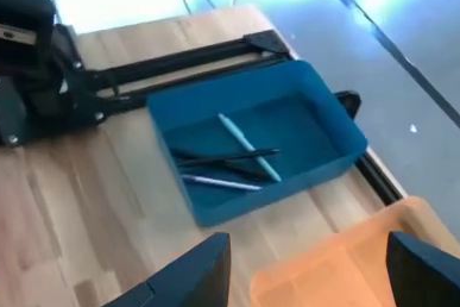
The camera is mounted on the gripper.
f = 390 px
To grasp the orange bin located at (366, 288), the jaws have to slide right.
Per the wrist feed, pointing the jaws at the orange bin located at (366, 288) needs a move down.
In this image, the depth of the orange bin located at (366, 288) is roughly 48.7 cm.
